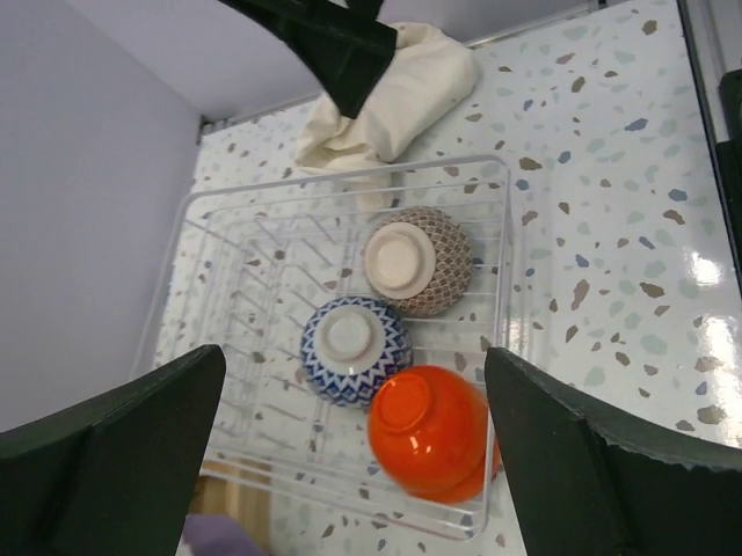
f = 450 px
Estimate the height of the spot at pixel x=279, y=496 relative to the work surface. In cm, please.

It's 0.0 centimeters up.

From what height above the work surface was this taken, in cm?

The camera is at 45.0 centimeters.

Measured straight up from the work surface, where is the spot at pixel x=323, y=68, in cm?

Its height is 27.3 centimeters.

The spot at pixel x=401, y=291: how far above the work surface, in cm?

It's 7.8 centimeters up.

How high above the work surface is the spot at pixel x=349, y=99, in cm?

It's 24.5 centimeters up.

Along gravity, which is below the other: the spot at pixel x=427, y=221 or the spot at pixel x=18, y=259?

The spot at pixel x=427, y=221 is lower.

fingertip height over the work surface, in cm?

The tips are 32.1 centimeters up.

